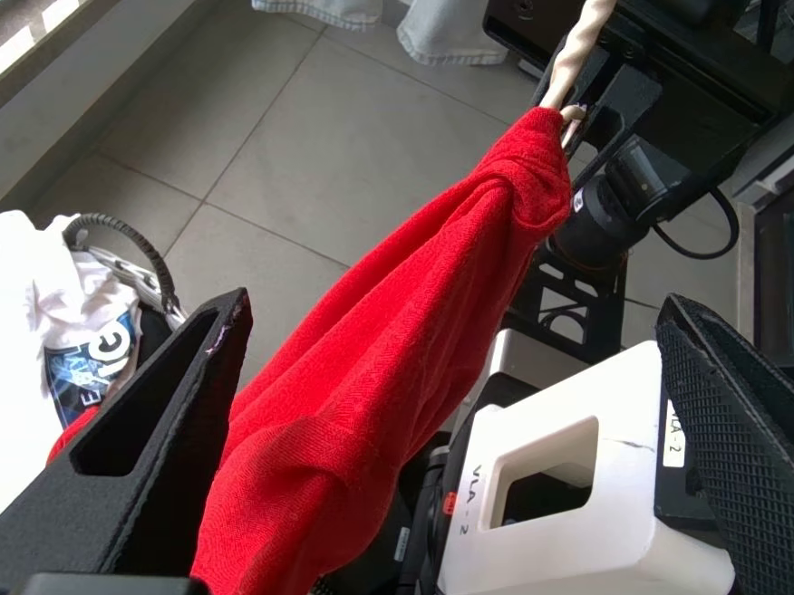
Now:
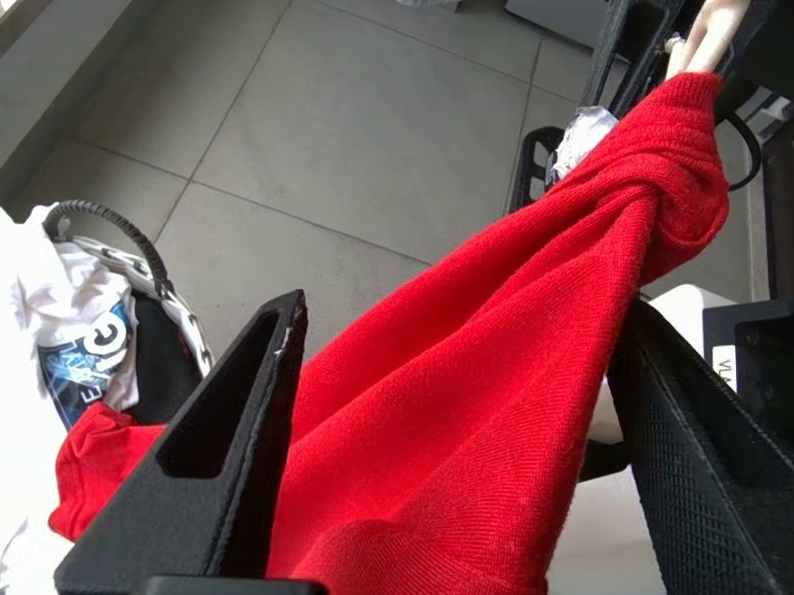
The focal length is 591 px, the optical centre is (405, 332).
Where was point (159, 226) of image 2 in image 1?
[169, 244]
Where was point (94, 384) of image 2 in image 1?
[94, 388]
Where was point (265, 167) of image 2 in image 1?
[276, 195]
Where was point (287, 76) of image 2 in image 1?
[306, 112]
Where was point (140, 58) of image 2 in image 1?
[168, 83]
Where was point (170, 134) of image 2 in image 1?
[189, 157]
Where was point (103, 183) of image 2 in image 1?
[119, 198]
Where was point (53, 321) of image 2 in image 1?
[62, 325]
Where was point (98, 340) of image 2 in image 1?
[102, 346]
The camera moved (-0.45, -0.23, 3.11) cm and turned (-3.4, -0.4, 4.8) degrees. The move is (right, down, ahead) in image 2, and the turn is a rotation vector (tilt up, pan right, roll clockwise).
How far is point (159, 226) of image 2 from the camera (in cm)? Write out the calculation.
In image 1: (169, 244)
Lens distortion: small
Without the rotation = (169, 244) rotated by (3.4, 0.4, -4.8) degrees = (163, 228)
Shift in x = 163 - 159 = 4 px, too small to triangulate
Depth ~ 104.0 cm
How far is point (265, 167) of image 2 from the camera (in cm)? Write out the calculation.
In image 1: (276, 195)
Lens distortion: small
Without the rotation = (276, 195) rotated by (3.4, 0.4, -4.8) degrees = (266, 169)
Shift in y = 169 - 167 = 2 px, too small to triangulate
Depth ~ 115.3 cm
